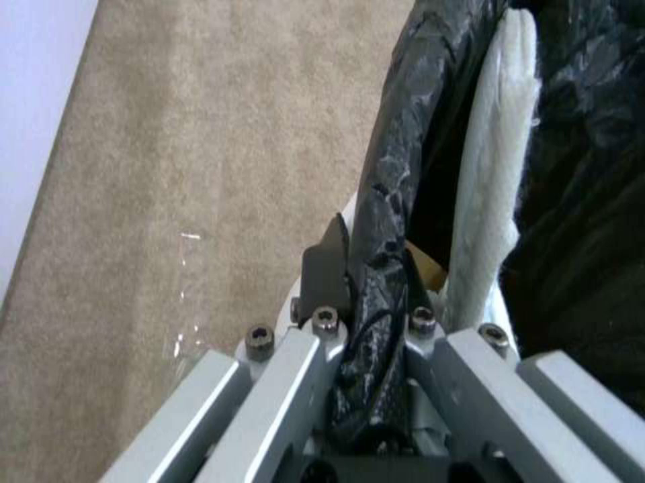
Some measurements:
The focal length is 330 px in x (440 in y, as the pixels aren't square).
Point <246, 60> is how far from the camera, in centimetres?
63.6cm
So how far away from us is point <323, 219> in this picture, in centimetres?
52.3cm
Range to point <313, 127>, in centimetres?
59.8cm
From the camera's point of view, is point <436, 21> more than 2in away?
yes
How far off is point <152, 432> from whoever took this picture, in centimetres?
6.7cm
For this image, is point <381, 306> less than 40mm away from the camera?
no
